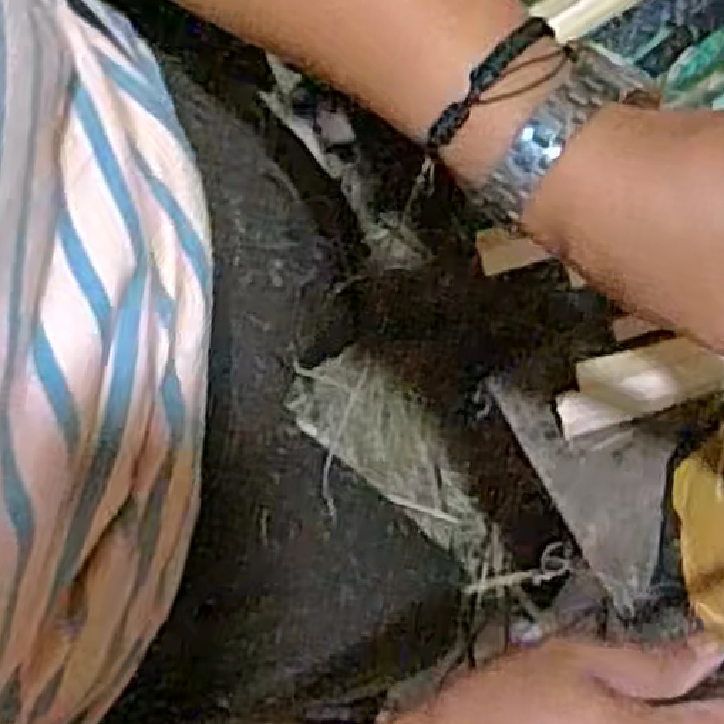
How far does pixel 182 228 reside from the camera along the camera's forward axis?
337mm

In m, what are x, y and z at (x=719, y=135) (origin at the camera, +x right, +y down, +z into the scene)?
(0.097, -0.061, 0.281)

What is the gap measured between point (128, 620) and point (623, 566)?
0.319 m

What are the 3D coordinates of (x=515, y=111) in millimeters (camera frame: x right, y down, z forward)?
(43, -70, 295)

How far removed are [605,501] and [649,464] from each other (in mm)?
32

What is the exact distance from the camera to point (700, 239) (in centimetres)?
28.2

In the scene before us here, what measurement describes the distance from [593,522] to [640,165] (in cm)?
33.3

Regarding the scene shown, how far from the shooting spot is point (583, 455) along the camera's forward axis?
590 mm

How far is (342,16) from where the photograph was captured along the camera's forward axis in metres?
0.310

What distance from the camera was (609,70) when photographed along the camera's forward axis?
30.9cm

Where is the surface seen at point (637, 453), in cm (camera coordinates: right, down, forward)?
(15.3, 5.0, 58.7)

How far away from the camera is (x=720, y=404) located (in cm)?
58.1

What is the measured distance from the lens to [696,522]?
0.565m

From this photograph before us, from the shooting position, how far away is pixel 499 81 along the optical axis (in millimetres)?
293

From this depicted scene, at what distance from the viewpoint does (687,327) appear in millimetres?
294
